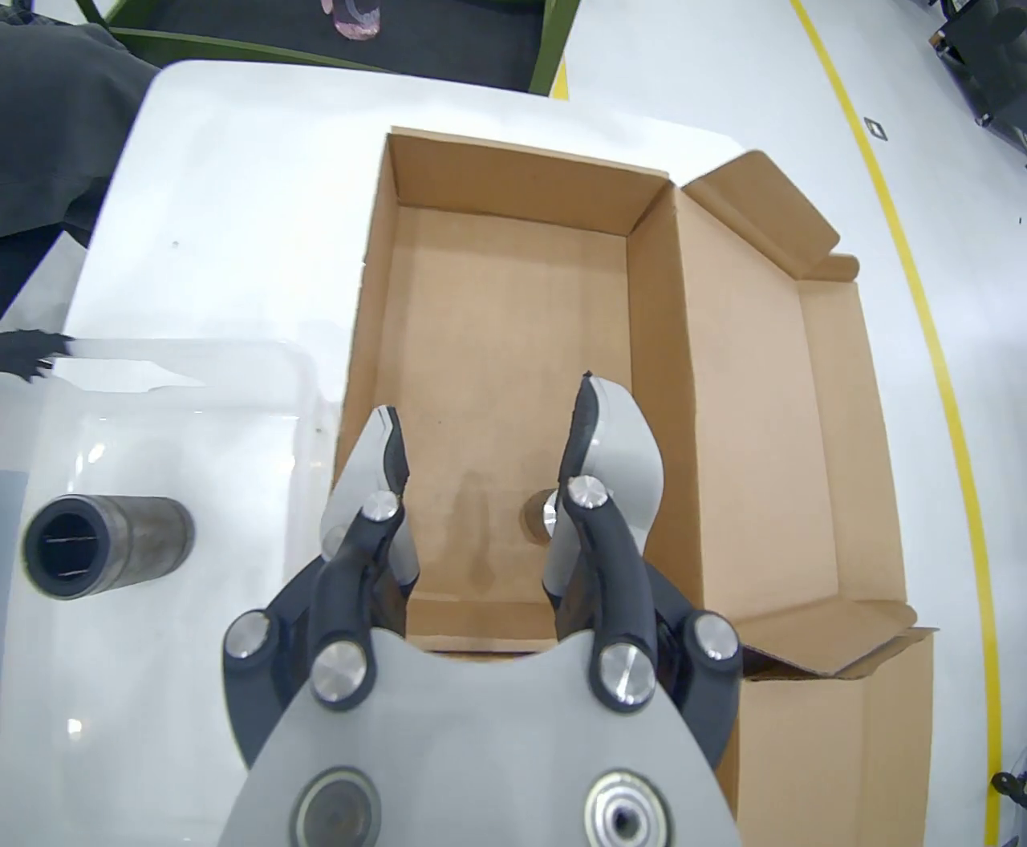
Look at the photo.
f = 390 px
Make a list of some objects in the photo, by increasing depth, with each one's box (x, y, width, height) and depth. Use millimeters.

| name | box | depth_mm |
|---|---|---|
| small silver metal part | [310, 640, 57, 63] | 56 |
| small silver metal part | [599, 642, 57, 64] | 56 |
| small silver metal part | [224, 610, 46, 49] | 68 |
| small silver metal part | [695, 613, 45, 48] | 69 |
| small silver metal part | [567, 475, 41, 34] | 88 |
| open cardboard box | [337, 130, 595, 717] | 315 |

